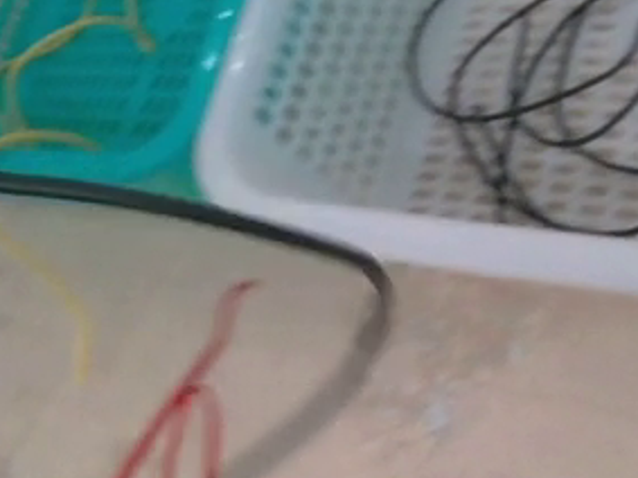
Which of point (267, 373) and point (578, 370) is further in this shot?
point (267, 373)

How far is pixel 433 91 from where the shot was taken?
17.32 inches

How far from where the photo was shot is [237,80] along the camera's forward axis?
1.168 feet

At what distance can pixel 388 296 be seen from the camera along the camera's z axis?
404 mm

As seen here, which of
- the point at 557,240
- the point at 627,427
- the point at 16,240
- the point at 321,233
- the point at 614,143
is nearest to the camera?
the point at 557,240

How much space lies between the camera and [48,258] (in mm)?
501

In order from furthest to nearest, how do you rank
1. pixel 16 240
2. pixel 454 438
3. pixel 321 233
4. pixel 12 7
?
pixel 12 7 → pixel 16 240 → pixel 454 438 → pixel 321 233

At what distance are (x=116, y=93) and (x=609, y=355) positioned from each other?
0.32 m

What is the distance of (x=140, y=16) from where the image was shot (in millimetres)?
552

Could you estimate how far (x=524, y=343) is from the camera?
0.37 meters

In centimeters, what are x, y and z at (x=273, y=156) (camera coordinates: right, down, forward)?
(-1.8, -3.2, 36.6)

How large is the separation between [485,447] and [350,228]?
0.393 ft

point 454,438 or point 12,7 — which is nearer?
point 454,438

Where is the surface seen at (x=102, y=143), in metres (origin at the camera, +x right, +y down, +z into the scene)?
(-0.121, -0.053, 0.517)

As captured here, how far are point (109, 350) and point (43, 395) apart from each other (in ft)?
0.14

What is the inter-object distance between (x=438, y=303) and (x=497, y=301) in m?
0.03

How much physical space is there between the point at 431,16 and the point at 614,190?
0.13 meters

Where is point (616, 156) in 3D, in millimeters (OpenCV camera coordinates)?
(130, -36, 387)

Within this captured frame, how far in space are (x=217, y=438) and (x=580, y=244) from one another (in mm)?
210

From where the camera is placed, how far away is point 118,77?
0.54 metres

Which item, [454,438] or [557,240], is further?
[454,438]

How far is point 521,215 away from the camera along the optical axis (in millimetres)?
392

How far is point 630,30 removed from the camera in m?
0.41
